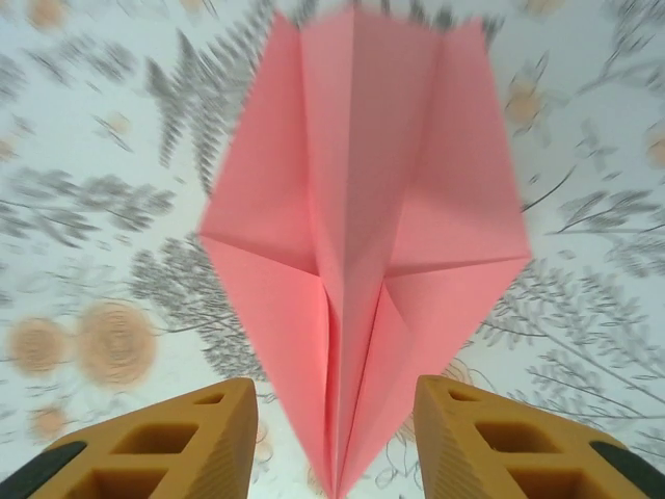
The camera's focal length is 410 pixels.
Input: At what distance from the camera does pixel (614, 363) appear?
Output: Roughly 167 millimetres
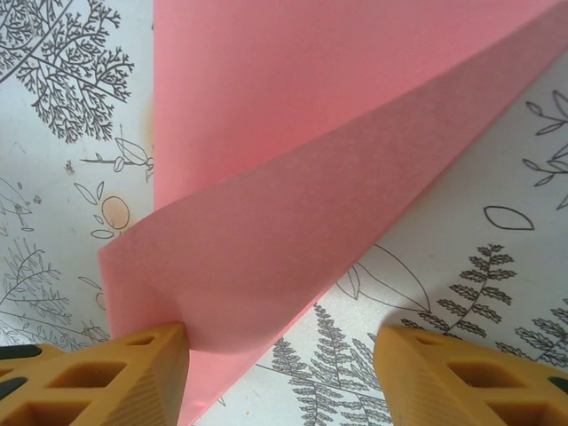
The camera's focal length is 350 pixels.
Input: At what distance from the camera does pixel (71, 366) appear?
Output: Roughly 69 millimetres
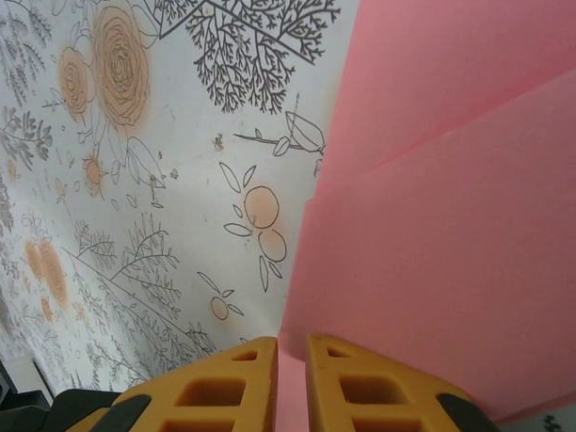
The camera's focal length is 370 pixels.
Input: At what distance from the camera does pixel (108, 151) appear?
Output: Roughly 147 millimetres
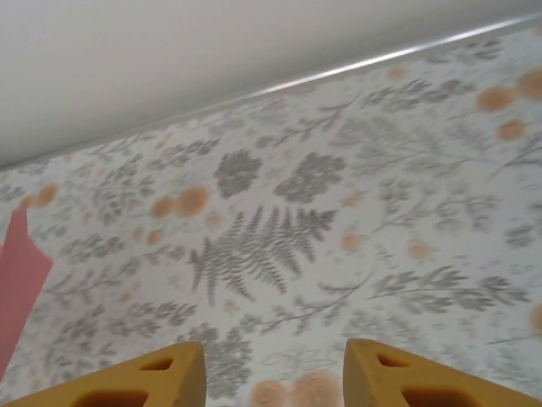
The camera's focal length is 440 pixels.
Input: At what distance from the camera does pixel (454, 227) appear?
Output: Roughly 356 millimetres
